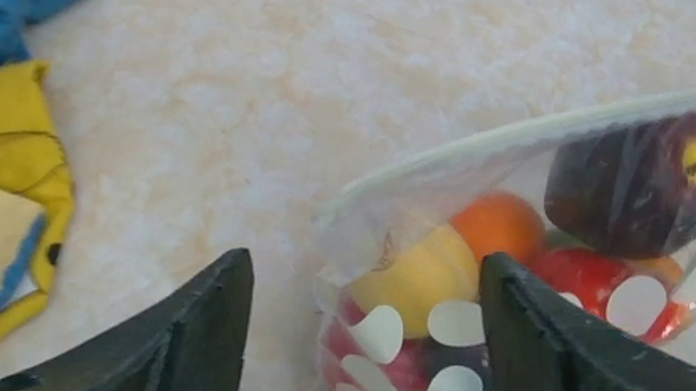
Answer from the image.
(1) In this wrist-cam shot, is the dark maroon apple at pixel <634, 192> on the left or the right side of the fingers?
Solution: Right.
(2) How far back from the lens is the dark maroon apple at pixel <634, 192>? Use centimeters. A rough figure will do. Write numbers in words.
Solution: Twenty-seven centimetres.
